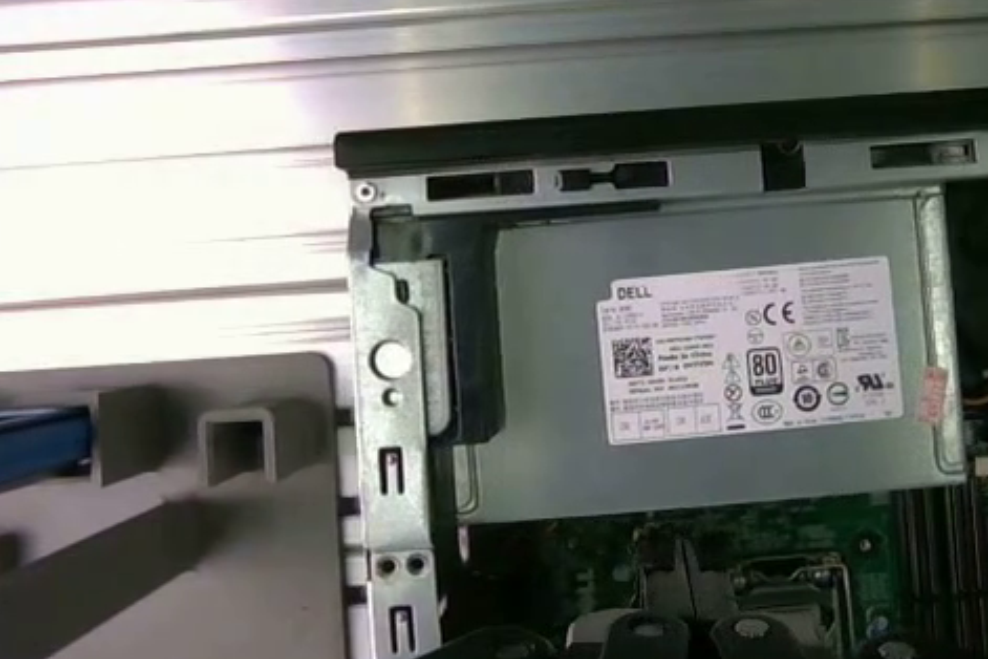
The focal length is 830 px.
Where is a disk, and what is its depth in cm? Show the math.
Location: (13, 445)
Edges: (18, 410), (23, 486)
Span in the image = √((23 − 18)² + (486 − 410)²) = 76 px
True span ≈ 2.7 cm
Depth = focal length × true span / span in the image = 830 × 2.7 / 76 = 29.5 cm
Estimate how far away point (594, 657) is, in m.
0.112
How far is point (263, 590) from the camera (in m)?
0.363
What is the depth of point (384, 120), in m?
0.376
